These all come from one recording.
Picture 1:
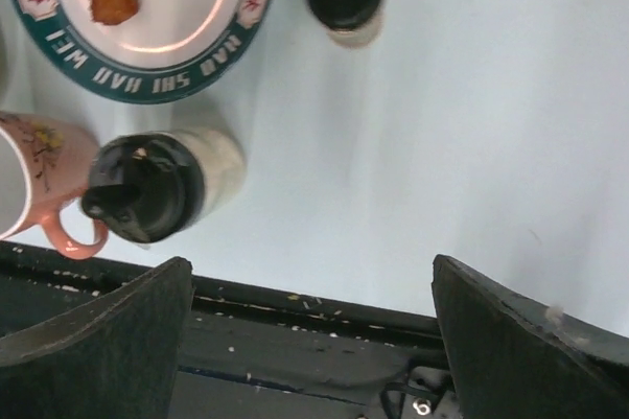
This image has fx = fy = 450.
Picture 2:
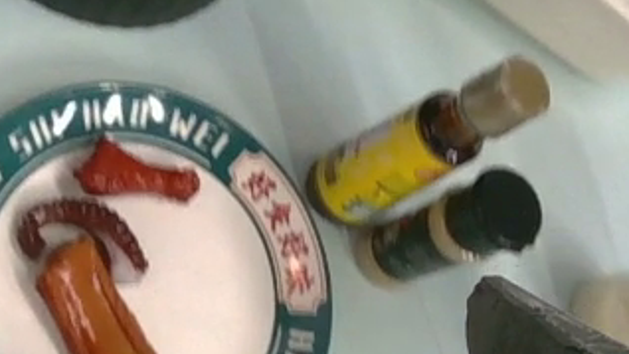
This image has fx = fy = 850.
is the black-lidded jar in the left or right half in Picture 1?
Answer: Left.
